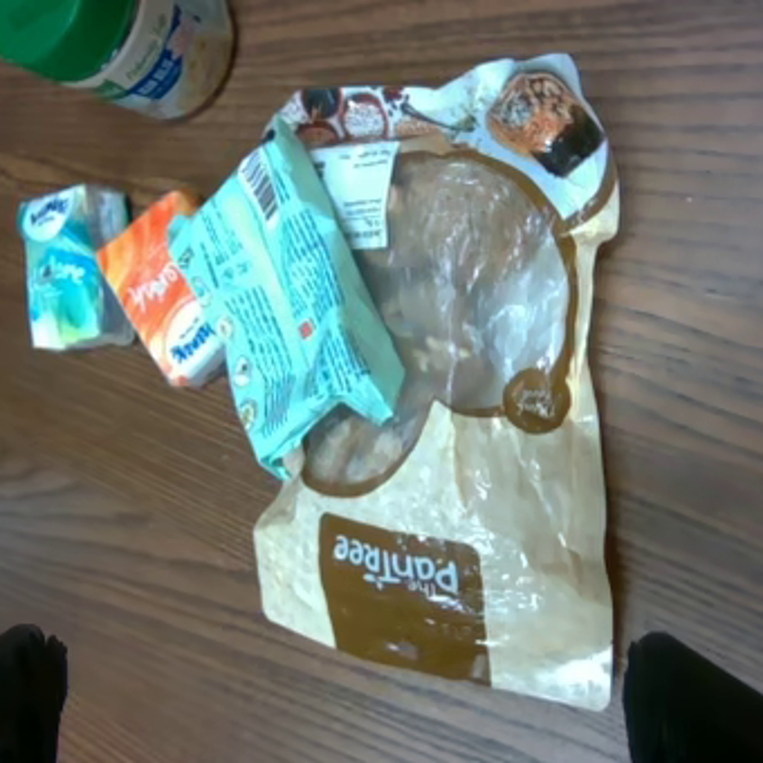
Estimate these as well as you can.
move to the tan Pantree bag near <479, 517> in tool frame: Right: 4 centimeters; down: 7 centimeters; forward: 14 centimeters
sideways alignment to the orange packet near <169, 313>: Left: 8 centimeters
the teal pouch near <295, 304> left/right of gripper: Left
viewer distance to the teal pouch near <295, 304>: 26 centimeters
